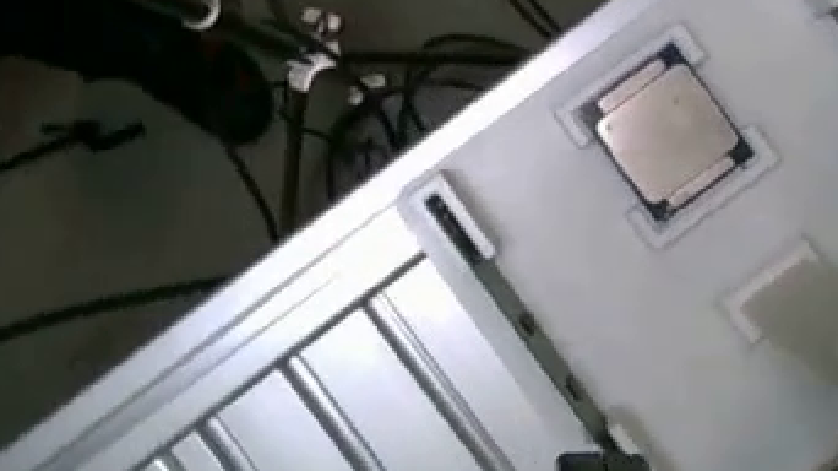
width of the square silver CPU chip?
44 mm

